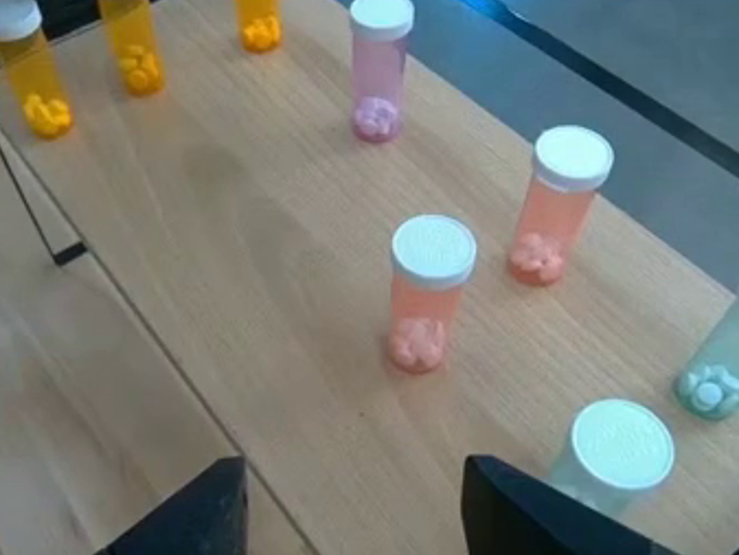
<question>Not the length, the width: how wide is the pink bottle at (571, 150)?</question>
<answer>2.3 cm.</answer>
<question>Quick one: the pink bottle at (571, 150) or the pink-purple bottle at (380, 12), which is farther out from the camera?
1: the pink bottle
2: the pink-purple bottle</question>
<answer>2</answer>
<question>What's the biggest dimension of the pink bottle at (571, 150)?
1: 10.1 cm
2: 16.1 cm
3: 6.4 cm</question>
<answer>3</answer>
